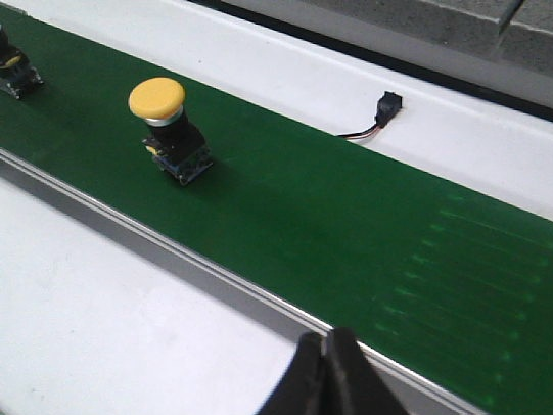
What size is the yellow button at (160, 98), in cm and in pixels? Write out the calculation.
Actual size ≈ 3.6 cm
Edge pixels: (129, 98), (184, 98)
Size in pixels = 184 − 129 = 55 px
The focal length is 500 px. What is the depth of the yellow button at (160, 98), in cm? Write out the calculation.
Distance = focal length × actual size / size in pixels = 500 × 3.6 / 55 = 32.7 cm
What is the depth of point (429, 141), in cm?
49.7
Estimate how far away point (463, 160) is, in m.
0.480
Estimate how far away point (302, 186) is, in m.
0.386
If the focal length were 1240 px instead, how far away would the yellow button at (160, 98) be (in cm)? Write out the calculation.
Distance = focal length × actual size / size in pixels = 1240 × 3.6 / 55 = 81.2 cm
